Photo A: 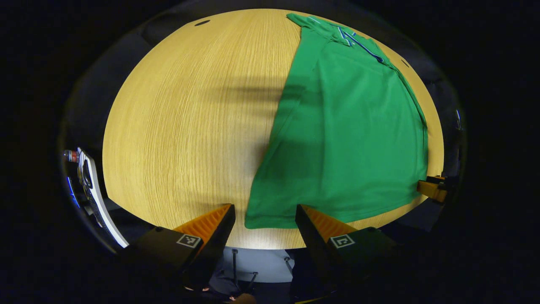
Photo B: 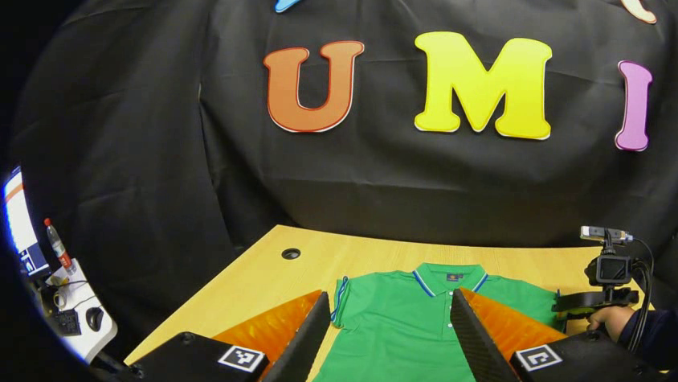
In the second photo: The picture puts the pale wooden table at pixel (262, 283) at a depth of 0.55 m.
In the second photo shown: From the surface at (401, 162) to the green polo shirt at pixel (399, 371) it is 0.53 m.
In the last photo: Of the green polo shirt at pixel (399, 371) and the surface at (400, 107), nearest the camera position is the green polo shirt at pixel (399, 371).
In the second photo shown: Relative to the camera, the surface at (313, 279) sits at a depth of 0.57 m.
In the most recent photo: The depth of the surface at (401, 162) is 0.63 m.
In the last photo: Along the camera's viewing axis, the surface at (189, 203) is 0.76 m out.
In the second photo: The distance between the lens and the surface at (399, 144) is 0.62 m.
